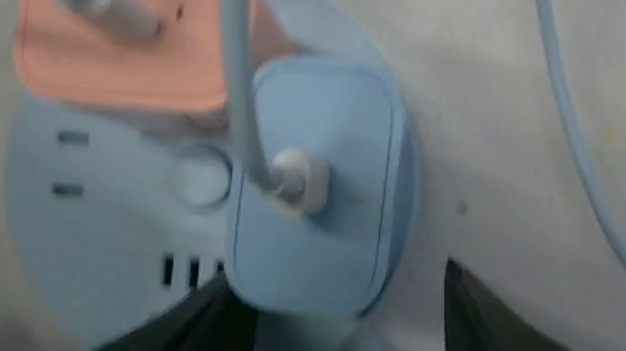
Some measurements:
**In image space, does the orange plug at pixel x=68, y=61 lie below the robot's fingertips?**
No.

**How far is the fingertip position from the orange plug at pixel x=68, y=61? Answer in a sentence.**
The distance from the fingertips to the orange plug at pixel x=68, y=61 is 7 cm.

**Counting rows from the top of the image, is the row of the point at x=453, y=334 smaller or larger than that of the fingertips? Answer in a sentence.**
The row number is larger for the point at x=453, y=334.

